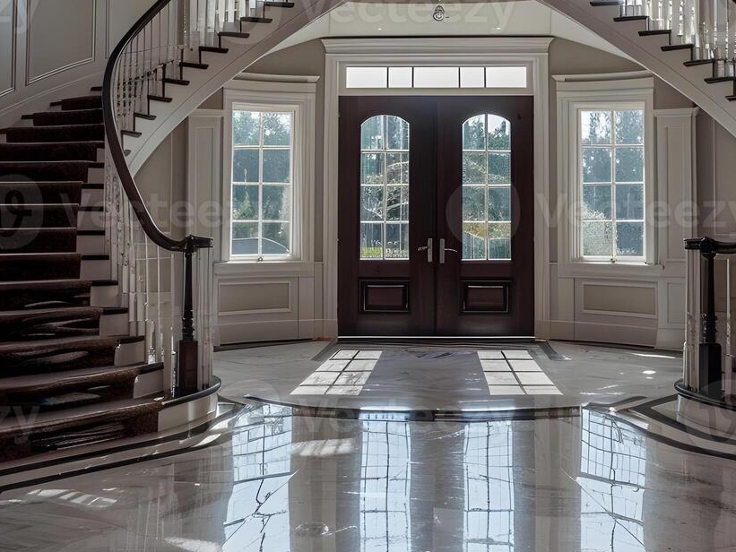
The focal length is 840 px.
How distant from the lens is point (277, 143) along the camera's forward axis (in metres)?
8.33

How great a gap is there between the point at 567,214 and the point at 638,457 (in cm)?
440

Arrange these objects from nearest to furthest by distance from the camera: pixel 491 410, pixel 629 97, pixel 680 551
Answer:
pixel 680 551
pixel 491 410
pixel 629 97

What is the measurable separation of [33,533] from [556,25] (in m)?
6.58

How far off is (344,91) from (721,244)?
461cm

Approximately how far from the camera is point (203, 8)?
7.35m

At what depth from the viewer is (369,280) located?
8337mm

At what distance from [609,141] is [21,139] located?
16.8 feet

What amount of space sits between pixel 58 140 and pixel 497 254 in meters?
4.14

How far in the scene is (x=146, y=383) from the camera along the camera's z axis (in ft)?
15.6

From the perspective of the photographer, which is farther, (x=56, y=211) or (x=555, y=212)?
(x=555, y=212)

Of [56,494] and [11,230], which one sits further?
[11,230]

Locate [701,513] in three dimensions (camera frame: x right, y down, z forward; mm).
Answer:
(1273, 907, 3145)

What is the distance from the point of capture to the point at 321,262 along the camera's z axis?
328 inches

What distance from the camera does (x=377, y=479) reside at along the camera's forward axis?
365 cm

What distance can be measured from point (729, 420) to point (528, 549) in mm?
2067

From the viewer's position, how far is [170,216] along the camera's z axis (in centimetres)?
790

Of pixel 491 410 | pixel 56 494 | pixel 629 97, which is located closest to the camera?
pixel 56 494

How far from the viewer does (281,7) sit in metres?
6.50

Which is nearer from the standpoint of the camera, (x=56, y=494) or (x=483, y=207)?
(x=56, y=494)

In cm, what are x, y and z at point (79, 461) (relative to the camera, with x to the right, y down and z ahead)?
(-132, 85, 401)

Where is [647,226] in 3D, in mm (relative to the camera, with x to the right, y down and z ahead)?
(2621, -466, 7648)

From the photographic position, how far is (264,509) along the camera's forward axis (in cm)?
329
